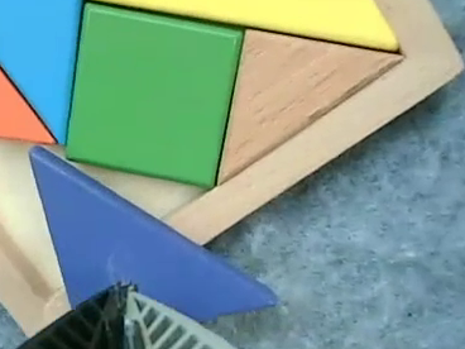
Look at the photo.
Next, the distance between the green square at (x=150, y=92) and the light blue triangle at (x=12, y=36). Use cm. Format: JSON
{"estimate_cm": 3.4}
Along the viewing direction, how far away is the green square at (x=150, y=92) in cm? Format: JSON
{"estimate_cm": 12.8}
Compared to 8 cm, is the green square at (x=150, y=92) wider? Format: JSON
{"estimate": false}
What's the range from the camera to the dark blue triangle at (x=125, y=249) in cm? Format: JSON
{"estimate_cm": 13.2}
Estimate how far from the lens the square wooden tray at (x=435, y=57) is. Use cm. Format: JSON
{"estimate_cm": 12.3}
